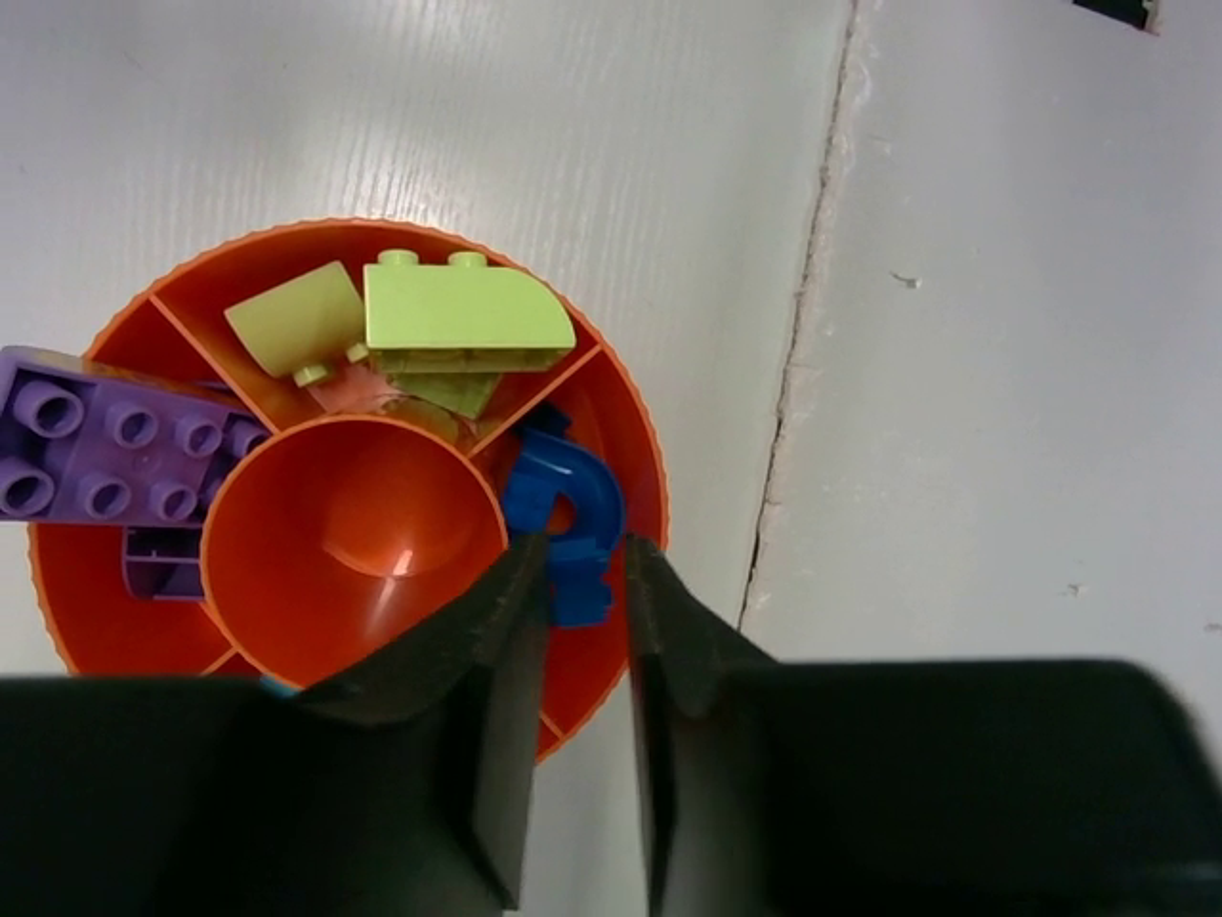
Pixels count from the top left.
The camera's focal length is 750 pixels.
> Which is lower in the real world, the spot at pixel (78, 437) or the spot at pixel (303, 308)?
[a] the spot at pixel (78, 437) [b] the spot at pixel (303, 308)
[b] the spot at pixel (303, 308)
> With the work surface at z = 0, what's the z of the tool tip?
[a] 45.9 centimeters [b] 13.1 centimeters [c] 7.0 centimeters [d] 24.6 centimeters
[b] 13.1 centimeters
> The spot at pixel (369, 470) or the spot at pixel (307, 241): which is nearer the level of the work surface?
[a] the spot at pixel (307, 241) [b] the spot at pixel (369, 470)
[b] the spot at pixel (369, 470)
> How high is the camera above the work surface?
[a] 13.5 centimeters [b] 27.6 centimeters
[b] 27.6 centimeters
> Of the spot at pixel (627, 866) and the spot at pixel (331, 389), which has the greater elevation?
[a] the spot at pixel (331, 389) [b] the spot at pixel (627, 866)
[a] the spot at pixel (331, 389)
